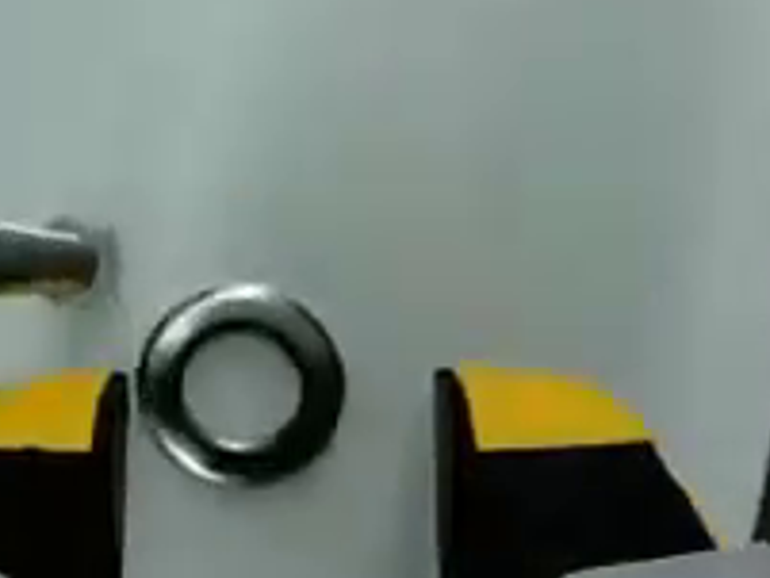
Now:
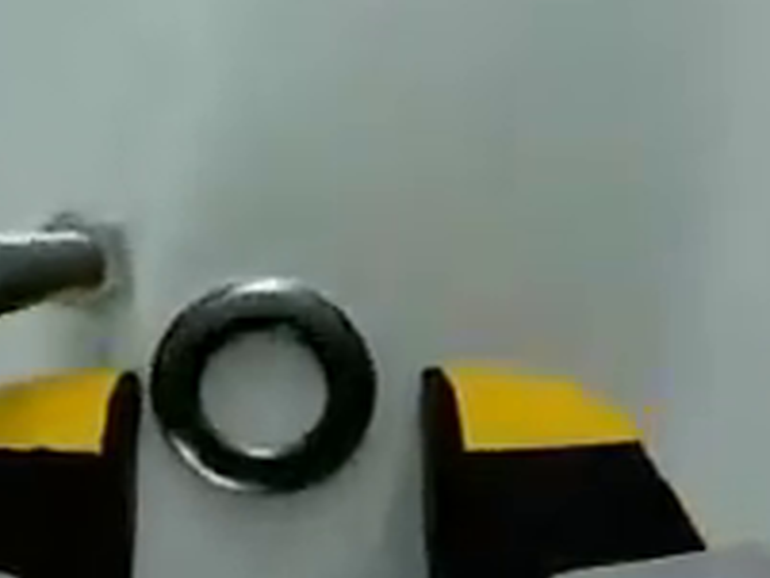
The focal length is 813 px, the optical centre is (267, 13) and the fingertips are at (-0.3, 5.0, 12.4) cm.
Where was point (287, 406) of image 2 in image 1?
[262, 407]
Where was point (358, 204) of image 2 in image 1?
[336, 221]
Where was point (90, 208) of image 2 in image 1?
[87, 213]
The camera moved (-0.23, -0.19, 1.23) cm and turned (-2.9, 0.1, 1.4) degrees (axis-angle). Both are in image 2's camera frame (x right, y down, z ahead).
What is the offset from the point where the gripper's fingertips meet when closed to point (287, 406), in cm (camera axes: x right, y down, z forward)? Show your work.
In image 1: (262, 407)
Lens distortion: large, but it has little effect on this depth
With the camera's turn undone = (262, 407) rotated by (2.9, -0.1, -1.4) degrees = (270, 357)
Parallax in y = 357 − 406 = -49 px
Pixels from centre = 357 − 13 = 344 px
Depth = (focal length × move down − pixels from centre × move ahead) / parallax = (813 × (-0.19) − 344 × 1.23) / (-49) = (-154.47 − 423.12) / (-49) = -577.59 / (-49) = 11.8 cm
Right of the camera ≈ 0.3 cm
Down from the camera ≈ 6.2 cm
Offset = (right, down, depth) − fingertips = (0.3, 6.2, 11.8) − (-0.3, 5.0, 12.4) = (0.6, 1.2, -0.6) cm
Between the fingers? maybe
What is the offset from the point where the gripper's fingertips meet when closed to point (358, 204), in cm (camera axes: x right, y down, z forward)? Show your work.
In image 1: (336, 221)
Lens distortion: small
With the camera's turn undone = (336, 221) rotated by (2.9, -0.1, -1.4) degrees = (338, 176)
Parallax in y = 176 − 204 = -28 px
Pixels from centre = 176 − 13 = 163 px
Depth = (focal length × move down − pixels from centre × move ahead) / parallax = (813 × (-0.19) − 163 × 1.23) / (-28) = (-154.47 − 200.49) / (-28) = -354.96 / (-28) = 12.7 cm
Right of the camera = (x − centre x) × depth / focal length = (358 − 267) × 12.7 / 813 = 1.4 cm
Down from the camera = (y − centre y) × depth / focal length = (204 − 13) × 12.7 / 813 = 3.0 cm
Offset = (right, down, depth) − fingertips = (1.4, 3.0, 12.7) − (-0.3, 5.0, 12.4) = (1.7, -2.0, 0.3) cm
Between the fingers? no
